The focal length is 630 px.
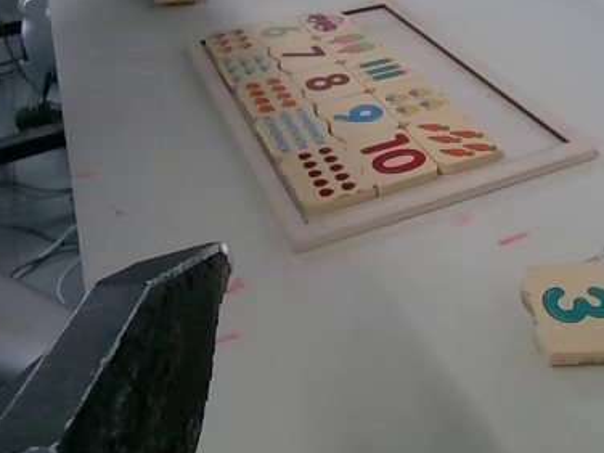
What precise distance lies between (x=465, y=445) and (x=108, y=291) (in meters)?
0.108

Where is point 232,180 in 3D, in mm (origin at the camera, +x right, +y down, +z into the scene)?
(-27, -18, 254)

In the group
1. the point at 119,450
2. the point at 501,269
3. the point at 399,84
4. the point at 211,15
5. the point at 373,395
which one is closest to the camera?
the point at 119,450

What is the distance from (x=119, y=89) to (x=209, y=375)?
0.883 ft

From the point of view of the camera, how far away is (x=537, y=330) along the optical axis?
0.567ft

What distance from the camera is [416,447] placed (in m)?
0.153

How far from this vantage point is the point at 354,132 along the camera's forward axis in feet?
0.873

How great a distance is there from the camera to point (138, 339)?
0.237ft

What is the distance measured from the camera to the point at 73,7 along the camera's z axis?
0.450 meters

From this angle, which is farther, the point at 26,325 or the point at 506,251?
the point at 26,325

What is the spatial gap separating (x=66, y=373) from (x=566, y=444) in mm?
126

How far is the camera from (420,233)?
21.6 cm

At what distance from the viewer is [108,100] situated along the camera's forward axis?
32.6 centimetres

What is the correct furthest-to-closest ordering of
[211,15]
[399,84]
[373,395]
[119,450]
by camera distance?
[211,15] > [399,84] > [373,395] > [119,450]

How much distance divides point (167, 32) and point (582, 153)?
259 mm

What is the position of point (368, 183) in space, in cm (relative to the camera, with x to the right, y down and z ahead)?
(2.5, -1.6, 23.4)

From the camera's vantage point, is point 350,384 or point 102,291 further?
point 350,384

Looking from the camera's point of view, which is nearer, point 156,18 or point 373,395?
point 373,395

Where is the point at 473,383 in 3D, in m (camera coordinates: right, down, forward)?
(0.046, 0.042, 0.166)

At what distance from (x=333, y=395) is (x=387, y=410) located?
0.015 m

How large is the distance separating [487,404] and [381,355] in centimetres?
3.3

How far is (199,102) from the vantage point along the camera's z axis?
0.312m

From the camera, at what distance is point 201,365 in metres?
0.091
